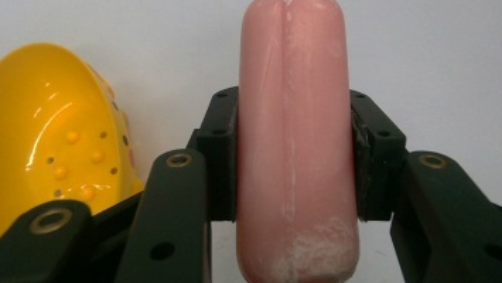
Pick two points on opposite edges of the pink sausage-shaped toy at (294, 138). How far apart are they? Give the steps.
Physical span: about 3.0 cm
Edges: (239, 138), (351, 138)
Apparent span = 351 - 239 = 112 px
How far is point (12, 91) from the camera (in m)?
0.165
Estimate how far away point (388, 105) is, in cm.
21.1
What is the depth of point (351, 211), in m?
0.078
